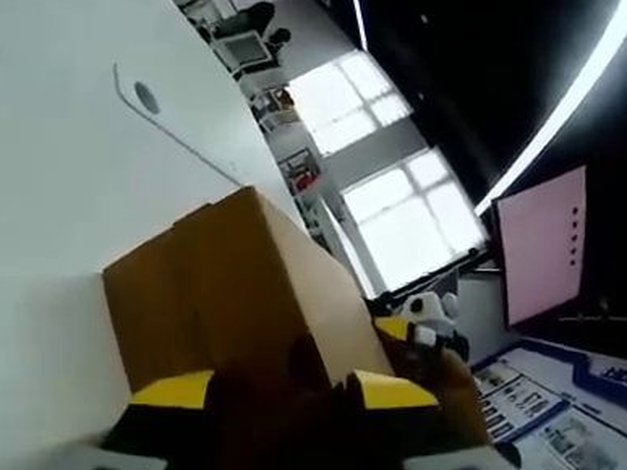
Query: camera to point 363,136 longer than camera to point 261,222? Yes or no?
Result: yes
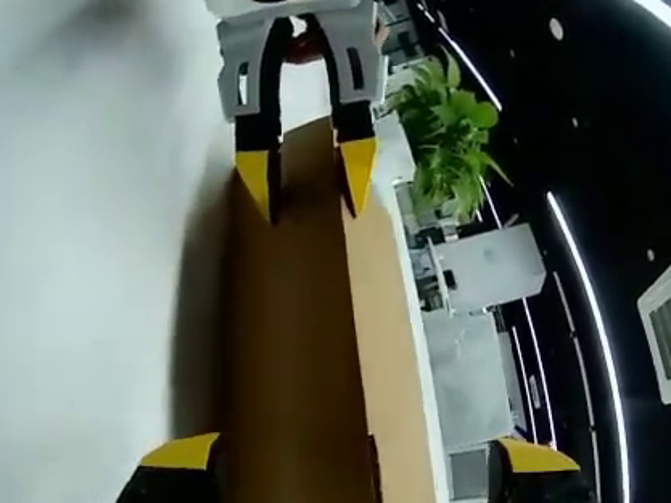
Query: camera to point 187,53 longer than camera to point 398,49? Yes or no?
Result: no
